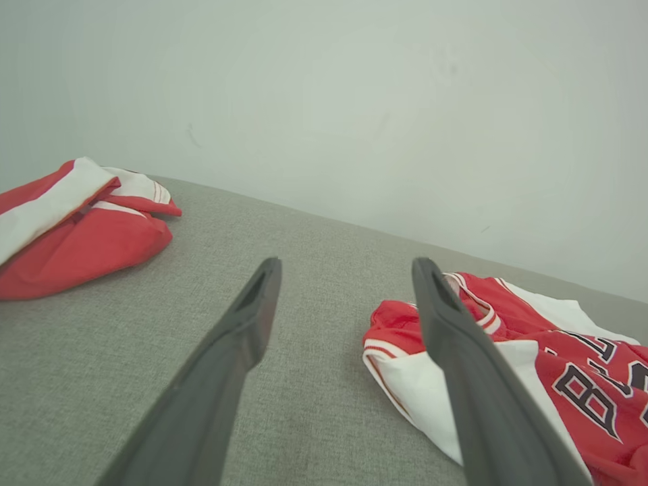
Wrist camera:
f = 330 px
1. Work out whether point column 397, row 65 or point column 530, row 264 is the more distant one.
Point column 530, row 264.
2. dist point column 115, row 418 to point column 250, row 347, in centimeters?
Around 14.4 cm.
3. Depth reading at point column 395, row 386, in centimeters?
Around 19.2 cm.
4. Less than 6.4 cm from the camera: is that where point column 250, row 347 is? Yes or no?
No.
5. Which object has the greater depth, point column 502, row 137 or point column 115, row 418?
Point column 502, row 137.
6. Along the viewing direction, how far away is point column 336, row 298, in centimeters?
Around 28.6 cm.
